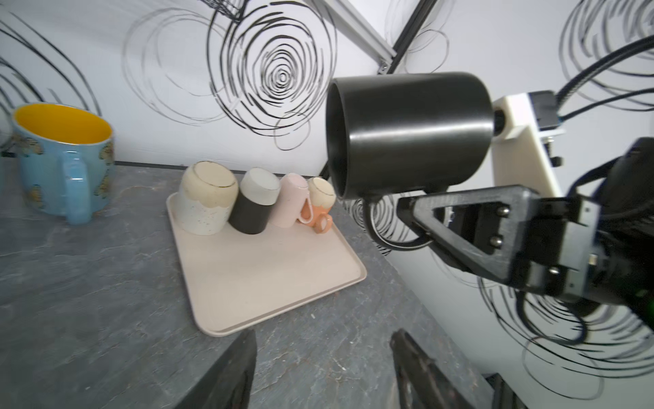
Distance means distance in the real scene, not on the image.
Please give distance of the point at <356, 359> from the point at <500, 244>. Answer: about 32.2 cm
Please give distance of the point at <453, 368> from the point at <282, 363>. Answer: about 39.4 cm
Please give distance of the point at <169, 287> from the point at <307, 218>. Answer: about 31.1 cm
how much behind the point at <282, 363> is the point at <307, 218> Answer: about 24.2 cm
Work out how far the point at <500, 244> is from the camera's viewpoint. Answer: about 16.3 cm
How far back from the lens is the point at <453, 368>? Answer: about 49.3 cm
